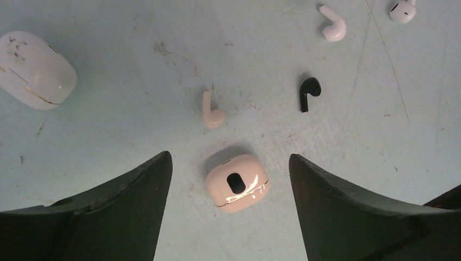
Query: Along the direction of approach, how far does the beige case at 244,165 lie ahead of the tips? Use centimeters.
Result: Approximately 2.2 centimeters.
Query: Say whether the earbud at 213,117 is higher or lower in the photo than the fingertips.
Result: In the photo, the earbud at 213,117 appears higher than the fingertips.
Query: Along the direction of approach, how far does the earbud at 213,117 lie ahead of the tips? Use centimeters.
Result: Approximately 5.2 centimeters.
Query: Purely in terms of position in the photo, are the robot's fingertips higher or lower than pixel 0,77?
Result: The robot's fingertips are lower in the photo.
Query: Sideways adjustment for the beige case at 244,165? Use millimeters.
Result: 13 millimeters right, roughly.
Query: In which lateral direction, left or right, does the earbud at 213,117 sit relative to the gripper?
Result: Left.
